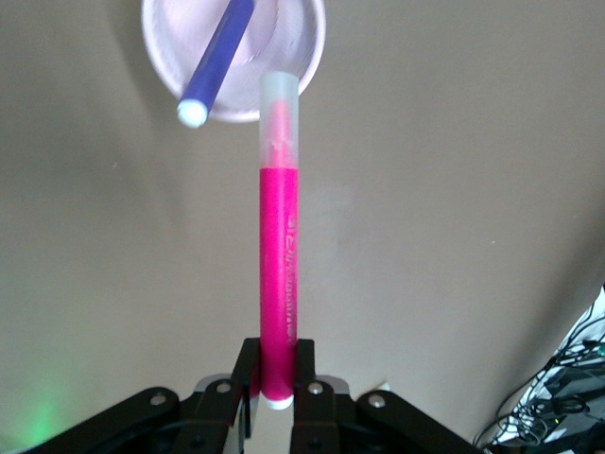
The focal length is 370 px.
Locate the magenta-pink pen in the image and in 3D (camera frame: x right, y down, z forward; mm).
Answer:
(281, 285), at (-9, 21, 137)

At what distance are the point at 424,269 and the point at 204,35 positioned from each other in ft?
1.292

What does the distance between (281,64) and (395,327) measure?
17.87 inches

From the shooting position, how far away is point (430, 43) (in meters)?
0.315

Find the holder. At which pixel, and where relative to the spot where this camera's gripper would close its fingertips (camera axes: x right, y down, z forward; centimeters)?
(302, 57), offset (1.0, -16.0, 4.9)

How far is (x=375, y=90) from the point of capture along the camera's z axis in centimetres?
32.8

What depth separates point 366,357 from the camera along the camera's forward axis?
608mm

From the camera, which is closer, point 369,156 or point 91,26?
point 91,26

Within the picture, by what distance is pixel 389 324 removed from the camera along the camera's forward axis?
1.857ft

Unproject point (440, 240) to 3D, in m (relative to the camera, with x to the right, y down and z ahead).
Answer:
(0.178, 0.016, 0.479)

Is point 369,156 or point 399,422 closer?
point 399,422

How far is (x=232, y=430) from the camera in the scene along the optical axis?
0.323ft

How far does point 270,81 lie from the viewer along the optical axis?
135 millimetres

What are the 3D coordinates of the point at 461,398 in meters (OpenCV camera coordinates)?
(0.365, 0.396, 0.844)

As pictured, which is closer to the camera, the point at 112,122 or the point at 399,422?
the point at 399,422

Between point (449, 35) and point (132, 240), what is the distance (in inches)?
13.62

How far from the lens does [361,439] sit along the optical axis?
0.106 meters

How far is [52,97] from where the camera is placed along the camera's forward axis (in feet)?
0.868

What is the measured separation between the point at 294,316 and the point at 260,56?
213 millimetres

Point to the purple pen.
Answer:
[216,59]
